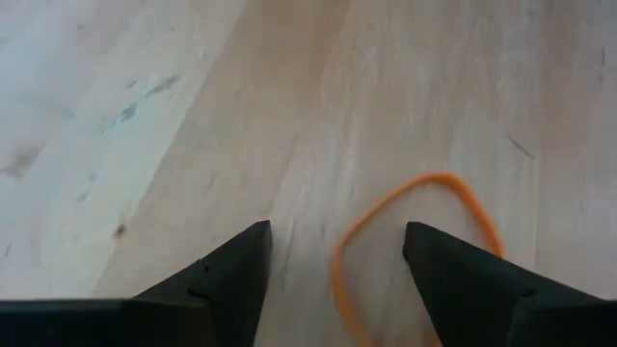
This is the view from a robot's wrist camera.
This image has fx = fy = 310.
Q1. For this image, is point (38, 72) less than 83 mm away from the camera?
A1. no

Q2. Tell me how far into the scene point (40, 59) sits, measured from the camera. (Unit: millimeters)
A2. roughly 116 mm

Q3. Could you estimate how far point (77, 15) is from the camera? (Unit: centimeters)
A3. roughly 12.2 cm

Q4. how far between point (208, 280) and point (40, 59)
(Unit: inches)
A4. roughly 4.6 in

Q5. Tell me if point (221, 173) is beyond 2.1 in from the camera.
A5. yes

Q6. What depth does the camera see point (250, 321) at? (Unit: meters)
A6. roughly 0.081 m

